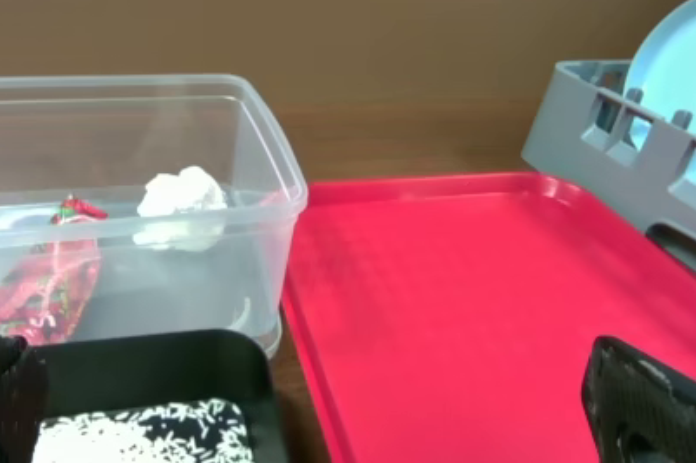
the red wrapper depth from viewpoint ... 254 millimeters
